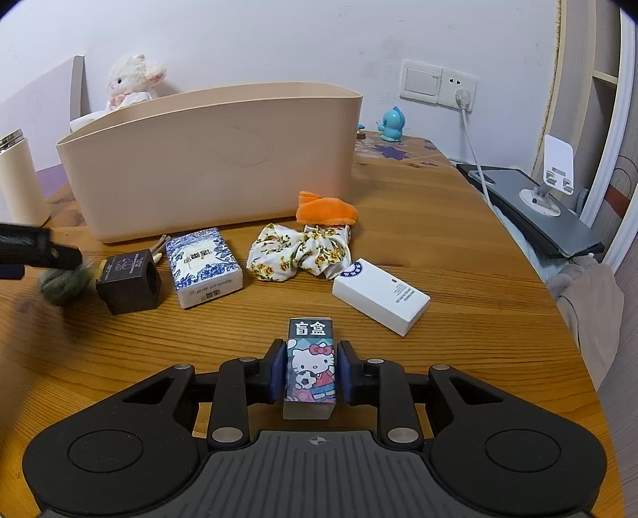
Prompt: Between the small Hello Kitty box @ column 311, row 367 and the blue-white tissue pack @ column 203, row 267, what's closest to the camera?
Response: the small Hello Kitty box

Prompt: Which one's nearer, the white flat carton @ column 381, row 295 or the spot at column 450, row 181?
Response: the white flat carton @ column 381, row 295

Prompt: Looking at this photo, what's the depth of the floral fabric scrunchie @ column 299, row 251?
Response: 0.204 m

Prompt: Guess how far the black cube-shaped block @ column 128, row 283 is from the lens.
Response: 0.165 m

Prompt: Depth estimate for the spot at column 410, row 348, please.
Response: 0.173 m

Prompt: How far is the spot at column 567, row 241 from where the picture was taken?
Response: 0.367 m

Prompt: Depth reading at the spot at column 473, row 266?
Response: 0.236 m

